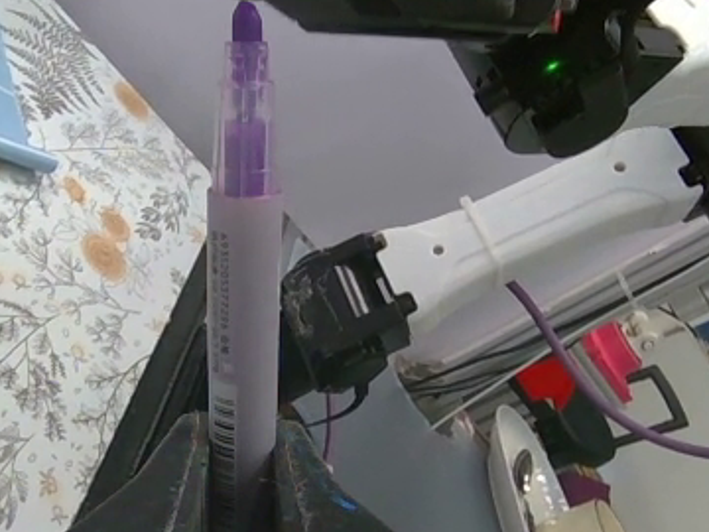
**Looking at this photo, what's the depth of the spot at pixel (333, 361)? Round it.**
0.50 meters

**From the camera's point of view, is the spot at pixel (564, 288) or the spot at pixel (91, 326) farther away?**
The spot at pixel (564, 288)

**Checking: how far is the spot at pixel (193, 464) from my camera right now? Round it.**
0.11 meters

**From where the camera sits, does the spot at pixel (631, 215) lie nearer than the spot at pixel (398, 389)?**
Yes

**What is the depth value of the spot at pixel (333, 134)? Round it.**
0.78 meters

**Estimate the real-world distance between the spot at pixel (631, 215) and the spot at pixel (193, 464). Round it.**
0.44 meters

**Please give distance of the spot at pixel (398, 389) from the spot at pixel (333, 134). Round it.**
0.28 meters

